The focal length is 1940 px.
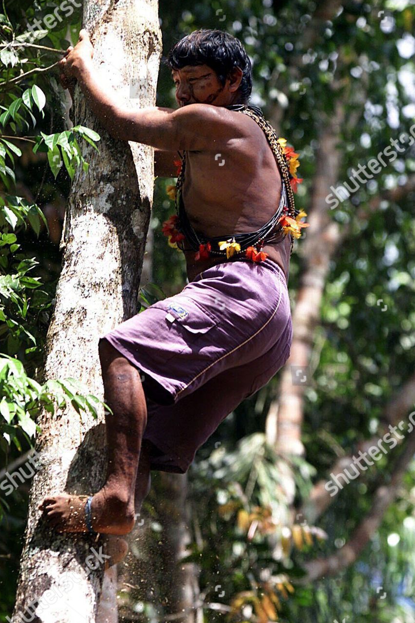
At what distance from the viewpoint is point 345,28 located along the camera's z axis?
1519 centimetres

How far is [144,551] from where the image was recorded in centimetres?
997

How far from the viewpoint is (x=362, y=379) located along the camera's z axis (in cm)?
1927

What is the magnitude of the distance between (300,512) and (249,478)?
6.82 ft

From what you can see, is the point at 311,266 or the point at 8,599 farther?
the point at 311,266

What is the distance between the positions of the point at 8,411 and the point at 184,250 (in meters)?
1.70

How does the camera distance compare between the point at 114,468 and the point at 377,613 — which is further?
the point at 377,613

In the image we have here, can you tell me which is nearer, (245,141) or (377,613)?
(245,141)

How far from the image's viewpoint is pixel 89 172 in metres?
5.99

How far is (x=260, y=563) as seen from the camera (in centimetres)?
1254

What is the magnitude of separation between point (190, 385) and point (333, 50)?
10.5 metres

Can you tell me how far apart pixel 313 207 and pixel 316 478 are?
2.66 m

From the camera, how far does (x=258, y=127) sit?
6.26m

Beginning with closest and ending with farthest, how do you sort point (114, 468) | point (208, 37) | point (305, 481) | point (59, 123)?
point (114, 468) < point (208, 37) < point (59, 123) < point (305, 481)

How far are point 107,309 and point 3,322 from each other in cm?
116

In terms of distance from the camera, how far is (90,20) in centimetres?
645

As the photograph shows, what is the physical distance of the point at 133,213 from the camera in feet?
19.6

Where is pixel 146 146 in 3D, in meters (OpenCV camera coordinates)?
(-0.20, -0.53, 6.22)

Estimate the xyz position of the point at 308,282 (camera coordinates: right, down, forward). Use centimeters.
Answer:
(97, -28, 1846)

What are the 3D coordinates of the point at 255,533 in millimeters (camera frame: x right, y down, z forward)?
(337, 1570, 13730)

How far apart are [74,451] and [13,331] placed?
1165 millimetres

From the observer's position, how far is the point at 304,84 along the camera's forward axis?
15.6 m

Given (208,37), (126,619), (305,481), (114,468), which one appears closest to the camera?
(114,468)
